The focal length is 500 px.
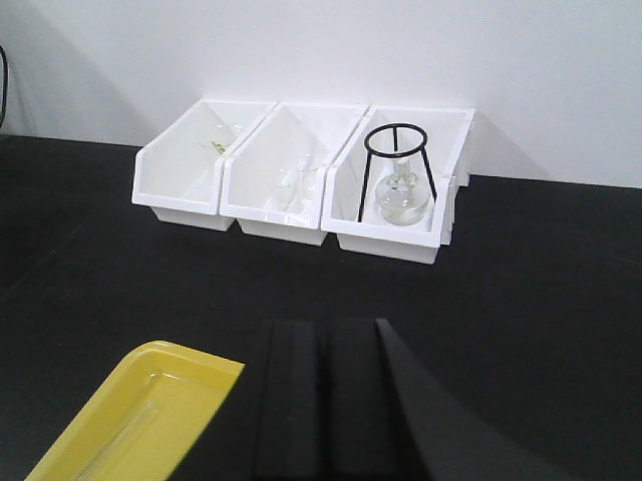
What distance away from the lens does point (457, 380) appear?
51.3cm

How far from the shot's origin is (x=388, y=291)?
2.039 ft

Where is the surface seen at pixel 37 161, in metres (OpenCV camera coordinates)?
(-0.605, -0.128, 1.069)

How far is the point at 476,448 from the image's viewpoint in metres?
0.069

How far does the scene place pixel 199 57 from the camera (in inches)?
33.22

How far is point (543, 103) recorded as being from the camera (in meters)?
0.676

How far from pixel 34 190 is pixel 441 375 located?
844 millimetres

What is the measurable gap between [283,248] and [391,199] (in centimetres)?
17.0

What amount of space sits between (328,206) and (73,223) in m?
0.481

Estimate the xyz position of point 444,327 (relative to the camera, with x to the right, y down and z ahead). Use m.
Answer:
(0.142, 0.121, 0.566)

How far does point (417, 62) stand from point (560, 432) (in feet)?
1.621

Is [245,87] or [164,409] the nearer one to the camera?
[164,409]

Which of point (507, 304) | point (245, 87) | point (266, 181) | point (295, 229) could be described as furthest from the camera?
point (245, 87)

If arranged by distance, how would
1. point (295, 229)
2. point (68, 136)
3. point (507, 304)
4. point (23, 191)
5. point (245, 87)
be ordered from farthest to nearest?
point (68, 136) → point (23, 191) → point (245, 87) → point (295, 229) → point (507, 304)

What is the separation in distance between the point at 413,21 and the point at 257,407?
675 millimetres

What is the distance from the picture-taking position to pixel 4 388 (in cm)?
59.8

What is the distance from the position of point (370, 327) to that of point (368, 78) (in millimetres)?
688

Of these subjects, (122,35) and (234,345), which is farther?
(122,35)

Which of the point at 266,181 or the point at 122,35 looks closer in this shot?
the point at 266,181

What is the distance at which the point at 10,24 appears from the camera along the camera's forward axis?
3.156 ft

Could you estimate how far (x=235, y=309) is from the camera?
639mm

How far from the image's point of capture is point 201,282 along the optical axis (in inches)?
27.16

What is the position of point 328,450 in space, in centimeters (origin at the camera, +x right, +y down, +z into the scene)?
(0.1, 3.4, 7.5)
